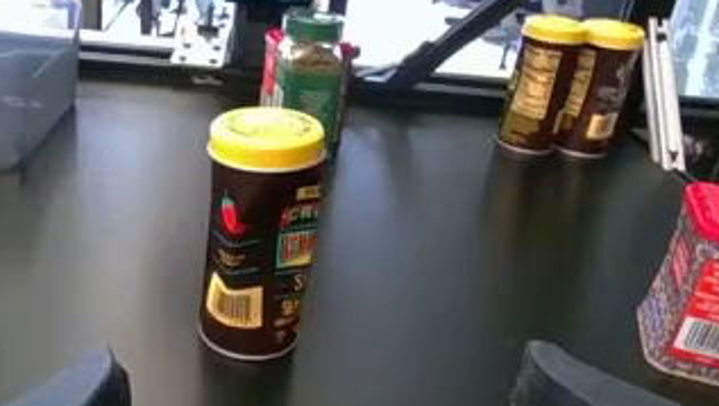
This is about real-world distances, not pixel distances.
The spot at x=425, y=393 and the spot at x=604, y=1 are 22.5 inches apart.
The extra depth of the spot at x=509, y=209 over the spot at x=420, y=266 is 3.8 inches.
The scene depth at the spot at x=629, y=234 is 22.5 inches.
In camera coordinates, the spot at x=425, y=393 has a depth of 14.4 inches.
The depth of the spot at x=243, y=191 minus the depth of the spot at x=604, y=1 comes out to -19.4 inches.
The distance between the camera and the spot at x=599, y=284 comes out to 19.6 inches.
